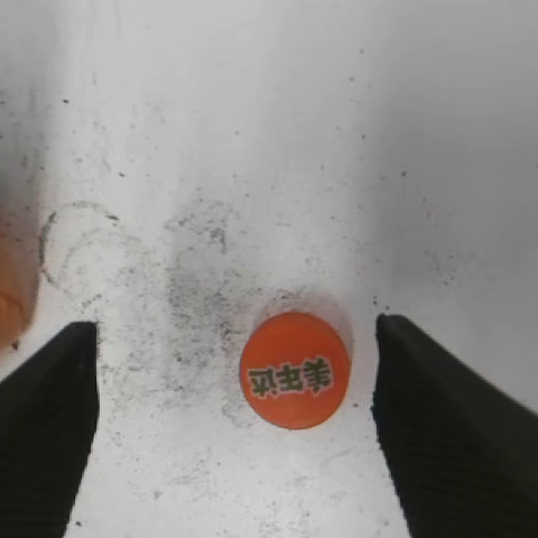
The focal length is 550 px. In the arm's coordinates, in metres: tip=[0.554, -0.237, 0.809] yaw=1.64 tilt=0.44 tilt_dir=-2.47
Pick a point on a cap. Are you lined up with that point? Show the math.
Cap: at (295, 371)
Going straight down, the gripper lands at: (256, 341)
Gap right in the image ≈ 0.011 m
Gap up in the image ≈ -0.007 m
Image right, in the arm's axes = (cos(yaw), sin(yaw)) = (cos(1.64), sin(1.64)) = (-0.069, 0.998)
Image up, in the arm's axes = (-sin(yaw), cos(yaw)) = (-0.998, -0.069)
Move = gap right × image right + gap up × image up = 0.011 × (-0.069, 0.998) + (-0.007) × (-0.998, -0.069) = (0.006, 0.011) m
New position = tip + move = (0.554, -0.237) + (0.006, 0.011) = (0.560, -0.226) m
Distance to move = √(0.006² + 0.011²) = 0.013 m
Lined up (within 0.02 m)? 0.013 < 0.02, so yes
